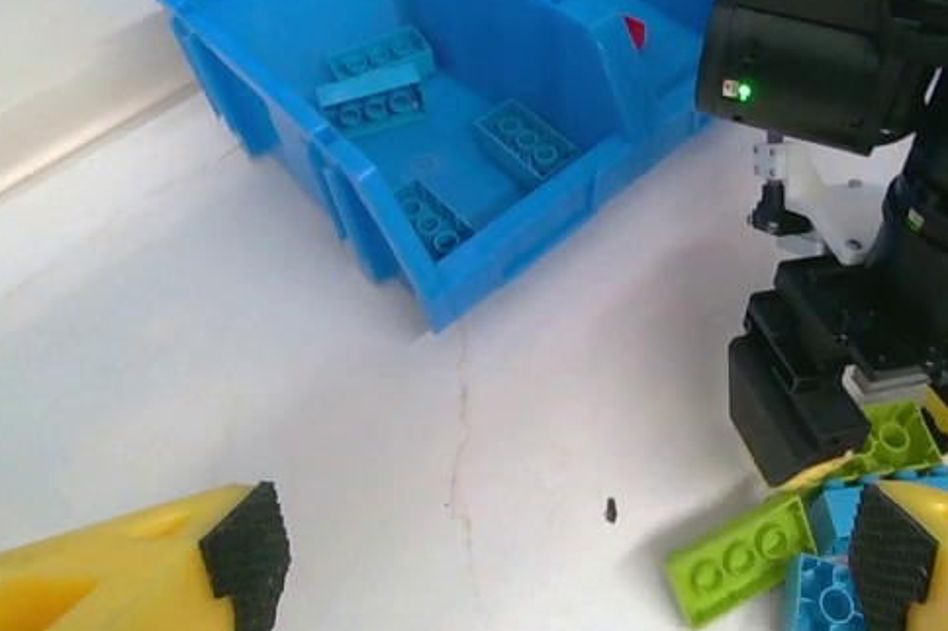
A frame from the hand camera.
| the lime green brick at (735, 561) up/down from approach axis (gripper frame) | Down: 0.185 meters |
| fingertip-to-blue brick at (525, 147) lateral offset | Left: 0.019 meters |
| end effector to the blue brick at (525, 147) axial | 0.360 meters |
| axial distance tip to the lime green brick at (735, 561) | 0.158 meters |
